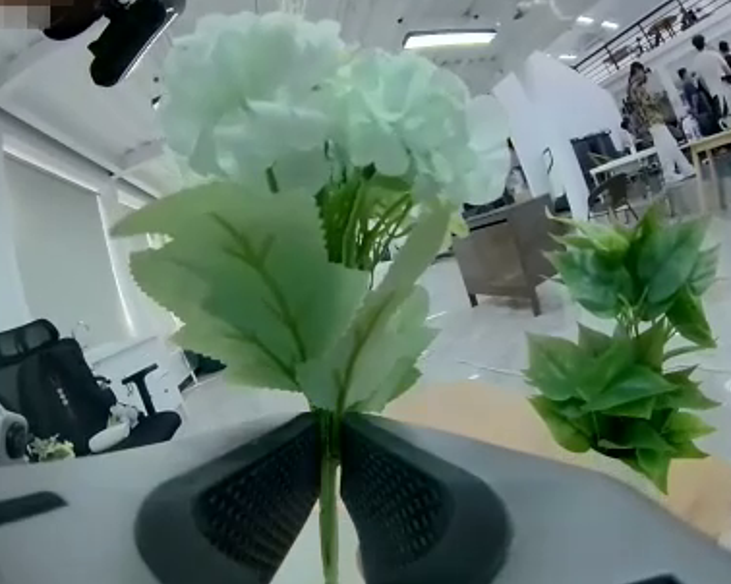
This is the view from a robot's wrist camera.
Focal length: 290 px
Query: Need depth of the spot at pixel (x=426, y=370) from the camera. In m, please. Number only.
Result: 1.763
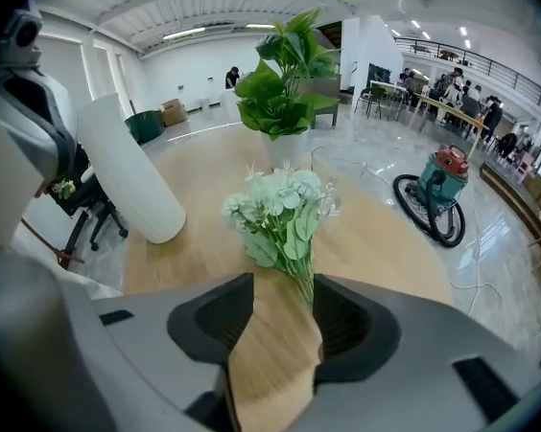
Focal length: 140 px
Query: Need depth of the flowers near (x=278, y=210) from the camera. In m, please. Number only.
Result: 0.160
